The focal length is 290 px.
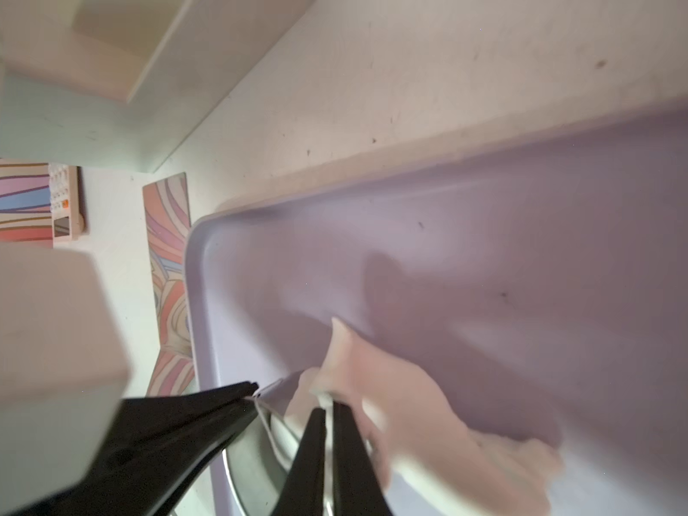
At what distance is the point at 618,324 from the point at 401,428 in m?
0.070

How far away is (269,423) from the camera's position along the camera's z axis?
0.121 metres

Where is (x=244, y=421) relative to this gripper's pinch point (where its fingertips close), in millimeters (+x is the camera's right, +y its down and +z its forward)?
(-42, 18, 33)

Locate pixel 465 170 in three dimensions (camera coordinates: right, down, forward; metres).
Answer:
(0.042, -0.028, 0.103)

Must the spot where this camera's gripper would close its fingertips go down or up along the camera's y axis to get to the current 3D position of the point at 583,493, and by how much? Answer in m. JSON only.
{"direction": "down", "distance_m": 0.019}

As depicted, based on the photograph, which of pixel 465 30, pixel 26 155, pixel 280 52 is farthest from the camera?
pixel 26 155

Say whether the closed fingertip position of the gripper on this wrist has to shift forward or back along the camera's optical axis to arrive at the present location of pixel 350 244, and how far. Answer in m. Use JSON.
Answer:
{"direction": "forward", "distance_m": 0.037}

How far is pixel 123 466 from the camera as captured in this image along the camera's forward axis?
0.303 ft

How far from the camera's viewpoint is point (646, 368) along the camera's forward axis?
0.273 ft

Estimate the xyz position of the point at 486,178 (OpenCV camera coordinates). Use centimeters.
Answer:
(4.8, -2.5, 10.0)

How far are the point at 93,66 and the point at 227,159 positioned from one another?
73 millimetres

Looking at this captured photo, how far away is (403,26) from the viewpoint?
110 millimetres

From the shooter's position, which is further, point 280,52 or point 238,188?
point 238,188

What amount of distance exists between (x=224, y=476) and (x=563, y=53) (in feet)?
0.932

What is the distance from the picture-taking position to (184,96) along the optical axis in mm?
164

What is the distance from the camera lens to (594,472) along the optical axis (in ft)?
0.302

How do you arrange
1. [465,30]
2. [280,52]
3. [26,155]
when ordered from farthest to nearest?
[26,155]
[280,52]
[465,30]

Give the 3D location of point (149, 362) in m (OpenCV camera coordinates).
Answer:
(-0.184, 0.092, 0.267)

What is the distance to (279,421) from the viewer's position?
0.114 m

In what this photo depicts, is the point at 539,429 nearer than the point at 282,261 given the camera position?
Yes

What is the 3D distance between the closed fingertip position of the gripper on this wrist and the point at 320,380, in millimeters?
14

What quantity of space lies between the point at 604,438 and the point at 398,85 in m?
0.129

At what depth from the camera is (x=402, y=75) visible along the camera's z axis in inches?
4.40

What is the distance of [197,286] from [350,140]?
0.149 metres

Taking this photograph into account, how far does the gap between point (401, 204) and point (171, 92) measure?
5.60 inches

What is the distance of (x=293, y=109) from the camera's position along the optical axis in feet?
0.470

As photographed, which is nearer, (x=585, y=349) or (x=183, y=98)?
(x=585, y=349)
